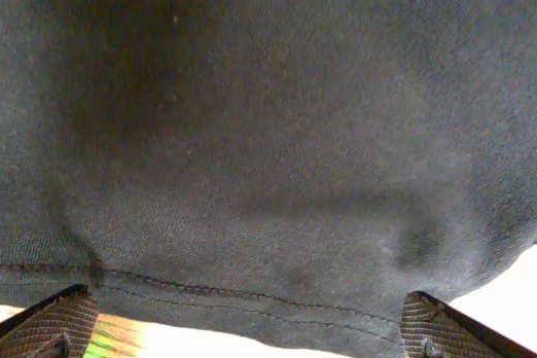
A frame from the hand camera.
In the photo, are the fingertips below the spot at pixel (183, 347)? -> No.
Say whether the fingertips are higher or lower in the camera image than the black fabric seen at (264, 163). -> Lower.
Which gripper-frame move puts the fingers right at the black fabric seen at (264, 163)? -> 0.5 centimeters right, 3.8 centimeters up, 1.2 centimeters forward.
